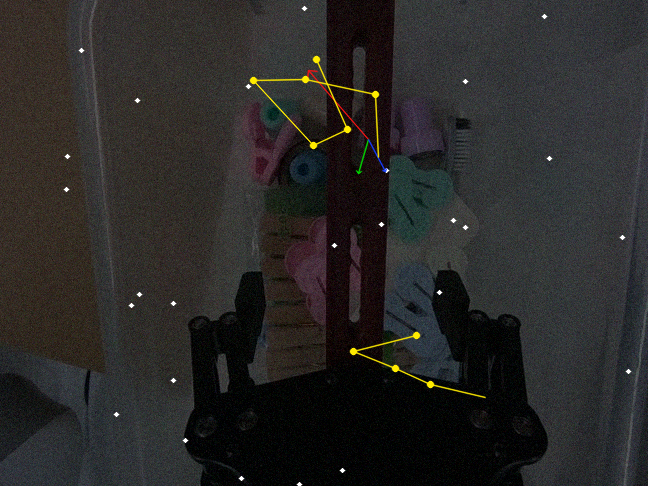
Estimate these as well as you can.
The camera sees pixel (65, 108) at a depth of 30.6 centimetres.
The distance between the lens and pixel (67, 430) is 39.3 centimetres.
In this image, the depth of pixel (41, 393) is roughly 40.1 centimetres.
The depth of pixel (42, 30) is 29.6 centimetres.
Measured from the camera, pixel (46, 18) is 29.4 centimetres away.
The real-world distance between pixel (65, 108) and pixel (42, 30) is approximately 5.6 centimetres.
